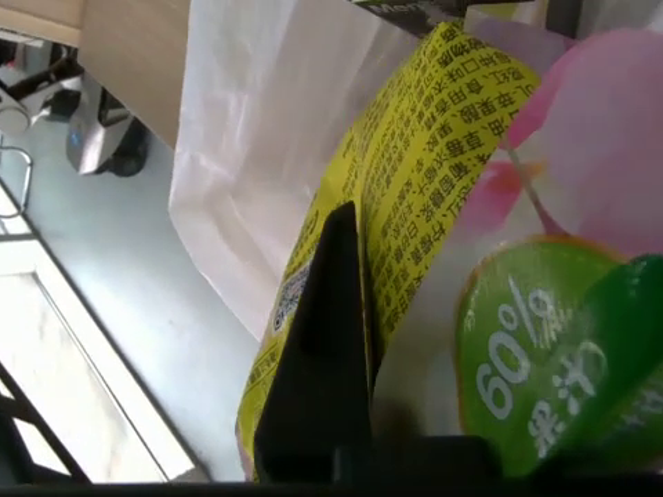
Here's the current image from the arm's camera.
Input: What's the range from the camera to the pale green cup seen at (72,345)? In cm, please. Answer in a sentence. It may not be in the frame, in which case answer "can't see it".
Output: can't see it
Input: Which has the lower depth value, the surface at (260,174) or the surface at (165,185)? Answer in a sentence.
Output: The nearer one is the surface at (260,174).
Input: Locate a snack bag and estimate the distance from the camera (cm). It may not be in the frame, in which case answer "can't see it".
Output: (438,152), 9.2 cm
